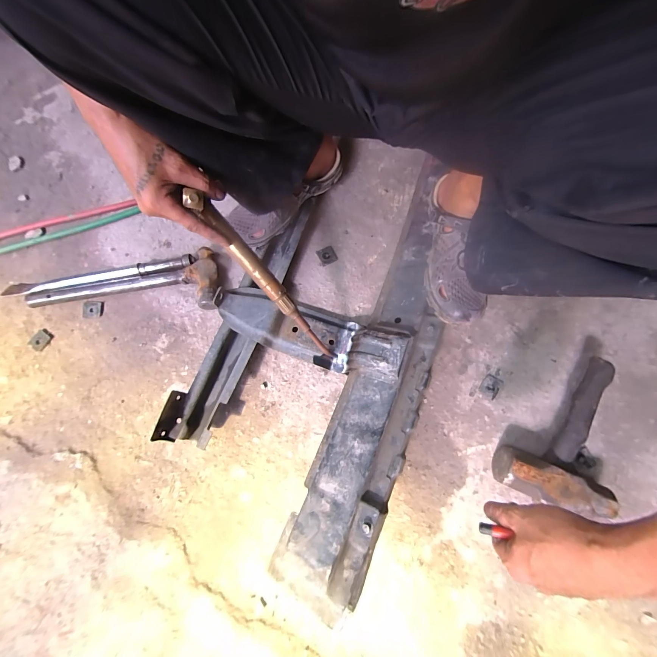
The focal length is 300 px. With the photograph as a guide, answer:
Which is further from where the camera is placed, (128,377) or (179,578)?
(128,377)

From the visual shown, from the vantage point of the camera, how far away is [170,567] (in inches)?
18.35

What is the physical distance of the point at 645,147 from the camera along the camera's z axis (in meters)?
0.158

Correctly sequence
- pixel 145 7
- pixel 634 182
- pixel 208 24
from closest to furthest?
pixel 634 182
pixel 145 7
pixel 208 24

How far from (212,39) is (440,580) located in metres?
0.723

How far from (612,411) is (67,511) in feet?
3.044

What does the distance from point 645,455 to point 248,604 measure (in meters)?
0.691

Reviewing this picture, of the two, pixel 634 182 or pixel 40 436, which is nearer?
pixel 634 182

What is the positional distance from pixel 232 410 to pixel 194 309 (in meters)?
0.205

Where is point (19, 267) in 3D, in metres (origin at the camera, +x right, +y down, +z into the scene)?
(-0.622, -0.124, 0.595)

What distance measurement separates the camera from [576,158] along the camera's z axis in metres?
0.195

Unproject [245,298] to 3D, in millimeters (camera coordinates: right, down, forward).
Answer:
(-144, -52, 514)

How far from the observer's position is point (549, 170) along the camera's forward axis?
0.219 m

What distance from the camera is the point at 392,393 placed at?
43.7 centimetres

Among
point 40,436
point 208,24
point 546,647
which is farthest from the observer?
point 40,436

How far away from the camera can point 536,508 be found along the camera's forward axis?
0.278 m

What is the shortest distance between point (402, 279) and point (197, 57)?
1.261 ft

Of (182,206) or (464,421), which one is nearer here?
(182,206)

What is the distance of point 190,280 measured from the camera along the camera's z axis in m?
0.552

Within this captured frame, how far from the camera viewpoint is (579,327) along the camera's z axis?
0.541 m

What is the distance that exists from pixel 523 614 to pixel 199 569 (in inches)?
20.03

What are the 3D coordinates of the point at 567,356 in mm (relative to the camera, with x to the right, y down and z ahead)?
(432, 51, 534)

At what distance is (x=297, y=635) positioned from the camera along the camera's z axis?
45.2 centimetres
